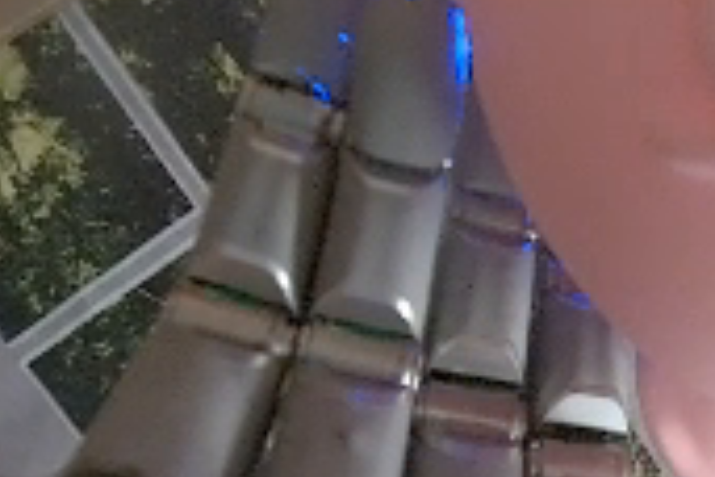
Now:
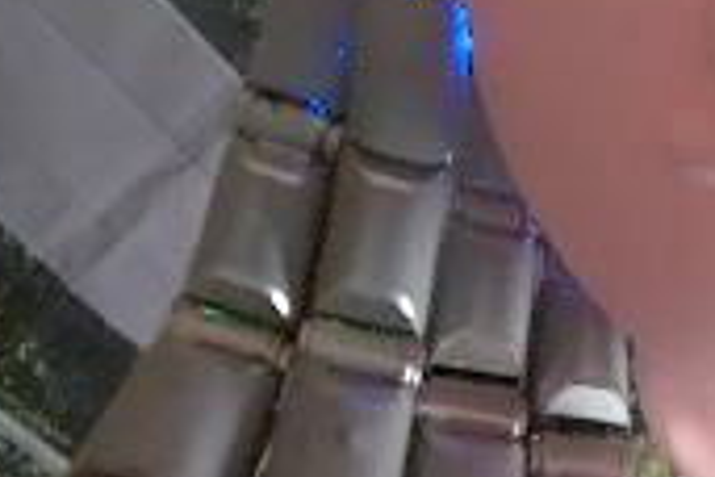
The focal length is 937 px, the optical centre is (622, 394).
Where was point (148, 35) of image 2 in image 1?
[5, 407]
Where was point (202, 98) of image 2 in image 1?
[49, 468]
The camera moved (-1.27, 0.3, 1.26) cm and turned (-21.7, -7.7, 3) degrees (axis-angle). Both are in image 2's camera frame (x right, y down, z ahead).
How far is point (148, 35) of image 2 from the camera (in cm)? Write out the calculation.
Match in image 1: (5, 407)
Lens distortion: small, but non-square pixels can throw off triangulation
Depth ≈ 45.2 cm
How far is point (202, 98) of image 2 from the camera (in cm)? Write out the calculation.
Match in image 1: (49, 468)
Lens distortion: small, but non-square pixels can throw off triangulation
Depth ≈ 46.8 cm
